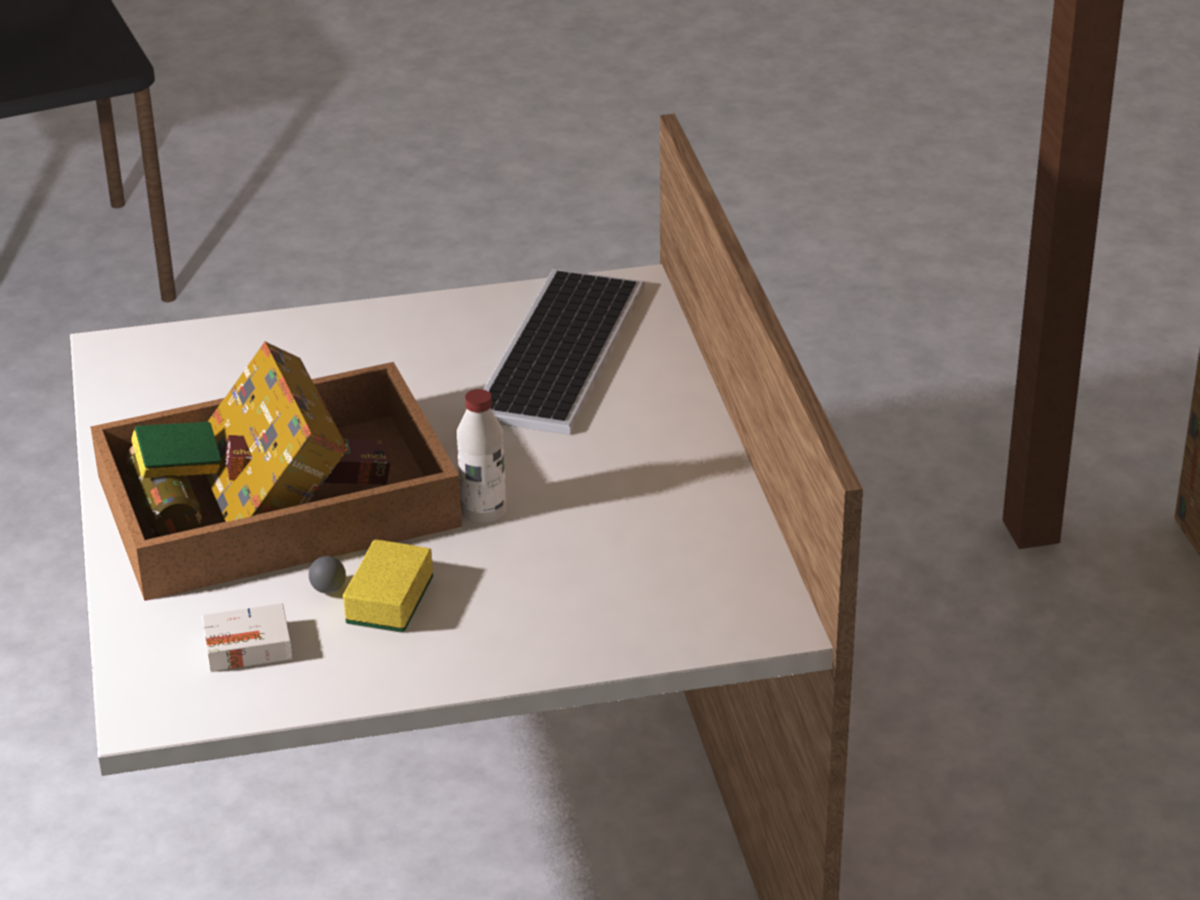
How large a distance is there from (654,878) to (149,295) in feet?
5.78

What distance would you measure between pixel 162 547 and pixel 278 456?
17.0 centimetres

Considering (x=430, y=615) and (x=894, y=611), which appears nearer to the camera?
(x=430, y=615)

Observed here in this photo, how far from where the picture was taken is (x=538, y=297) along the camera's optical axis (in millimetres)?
3349

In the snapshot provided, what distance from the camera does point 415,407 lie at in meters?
3.03

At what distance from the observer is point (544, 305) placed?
3326 mm

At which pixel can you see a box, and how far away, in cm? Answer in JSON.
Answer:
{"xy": [247, 637], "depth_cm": 275.1}

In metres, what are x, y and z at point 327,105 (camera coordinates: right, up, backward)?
(-0.569, 0.719, -5.232)

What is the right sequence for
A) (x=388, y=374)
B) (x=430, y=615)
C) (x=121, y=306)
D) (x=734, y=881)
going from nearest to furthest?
(x=430, y=615), (x=388, y=374), (x=734, y=881), (x=121, y=306)

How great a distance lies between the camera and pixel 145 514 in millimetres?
2923

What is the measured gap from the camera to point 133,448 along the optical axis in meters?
3.00

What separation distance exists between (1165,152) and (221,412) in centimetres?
261.8

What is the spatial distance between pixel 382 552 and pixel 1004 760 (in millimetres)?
1134

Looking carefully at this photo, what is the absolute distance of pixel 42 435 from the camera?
4255mm

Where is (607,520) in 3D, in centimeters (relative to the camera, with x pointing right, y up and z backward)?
(0.9, -8.3, -296.4)

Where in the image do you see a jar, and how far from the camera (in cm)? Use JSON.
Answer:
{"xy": [165, 500], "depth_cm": 290.1}

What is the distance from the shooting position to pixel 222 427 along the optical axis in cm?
299.8

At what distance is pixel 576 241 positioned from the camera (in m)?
4.76
